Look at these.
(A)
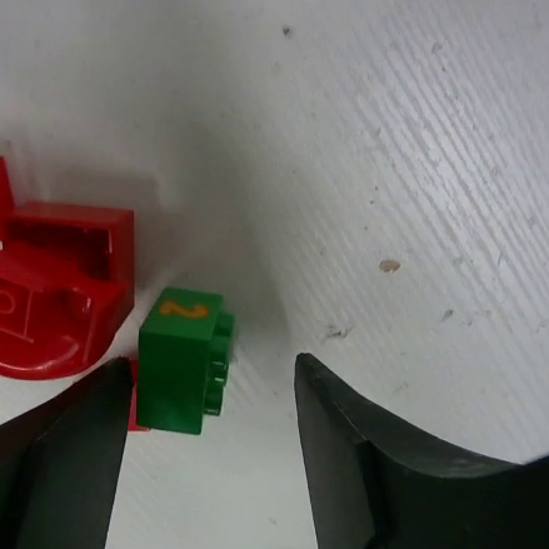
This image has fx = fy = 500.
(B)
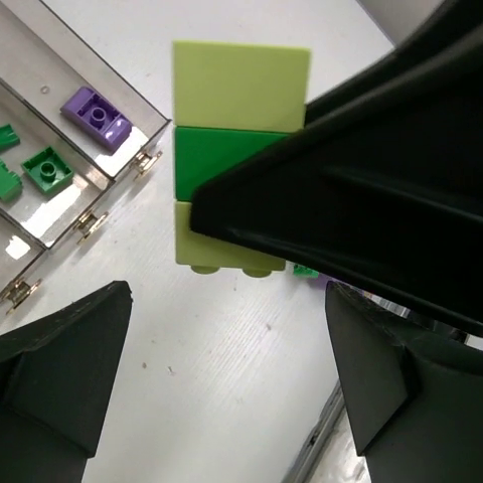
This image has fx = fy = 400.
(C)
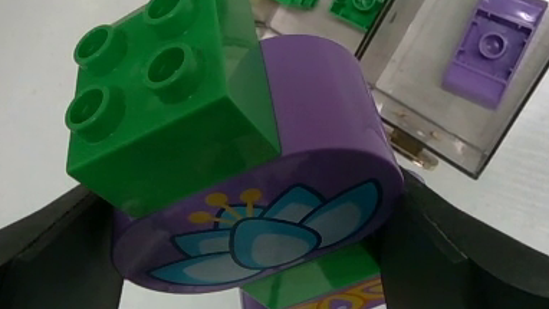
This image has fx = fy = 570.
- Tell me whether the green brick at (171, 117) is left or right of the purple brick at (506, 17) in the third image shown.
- Left
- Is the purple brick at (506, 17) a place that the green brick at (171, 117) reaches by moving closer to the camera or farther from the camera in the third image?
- Farther
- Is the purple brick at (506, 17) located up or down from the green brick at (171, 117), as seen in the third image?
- Up
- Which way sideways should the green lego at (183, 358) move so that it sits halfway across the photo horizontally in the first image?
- Right
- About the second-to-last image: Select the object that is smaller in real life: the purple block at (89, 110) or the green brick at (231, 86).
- The green brick
